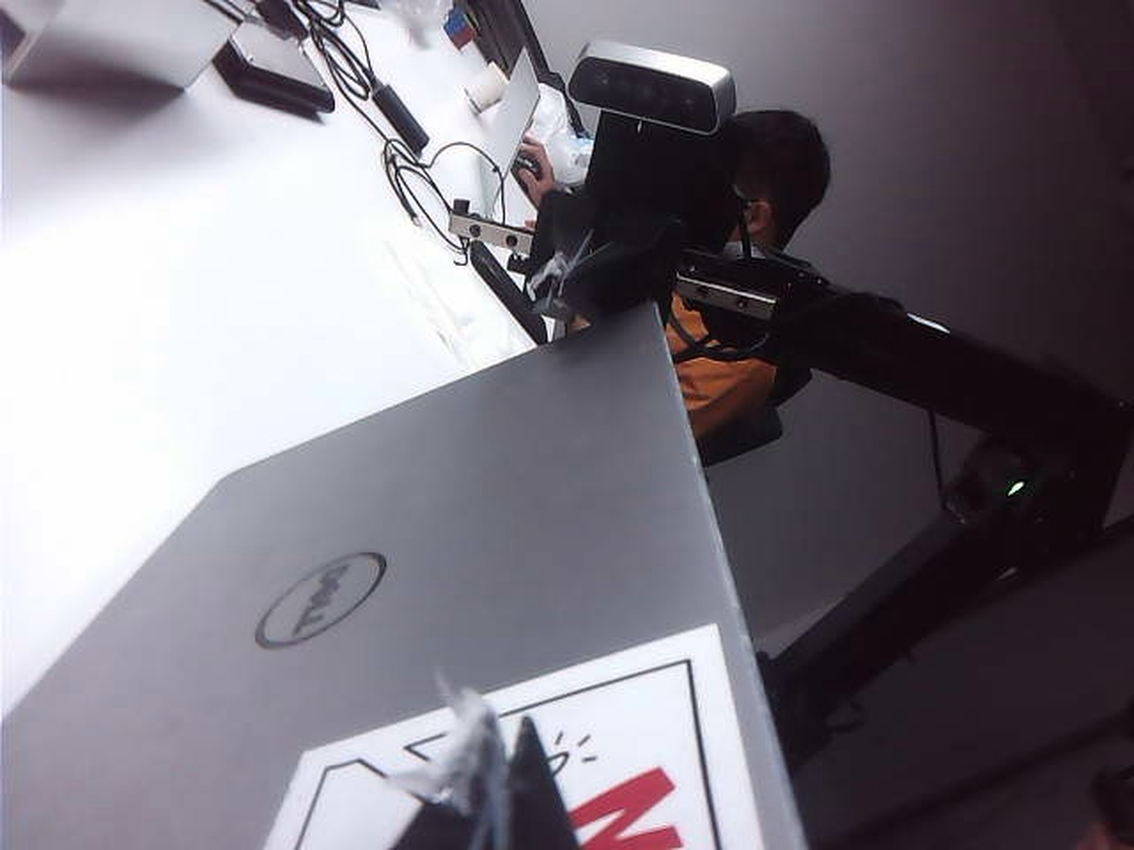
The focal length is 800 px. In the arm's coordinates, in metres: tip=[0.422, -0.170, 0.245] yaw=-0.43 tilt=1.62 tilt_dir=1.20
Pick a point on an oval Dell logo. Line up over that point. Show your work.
Oval Dell logo: pixel (321, 601)
Spot straight below the gripper: below the image
Gap right in the image ≈ 0.009 m
Gap up in the image ≈ 0.117 m
Image right, in the arm's axes = (cos(yaw), sin(yaw)) = (cos(-0.43), sin(-0.43)) = (0.909, -0.417)
Image up, in the arm's axes = (-sin(yaw), cos(yaw)) = (0.417, 0.909)
Move = gap right · image right + gap up · image up = 0.009 · (0.909, -0.417) + 0.117 · (0.417, 0.909) = (0.057, 0.103) m
Goal = tip + move = (0.422, -0.170) + (0.057, 0.103) = (0.479, -0.067) m
Length of the move = √(0.057² + 0.103²) = 0.118 m
Lined up before moving (within 0.02 m)? 0.118 ≥ 0.02, so no
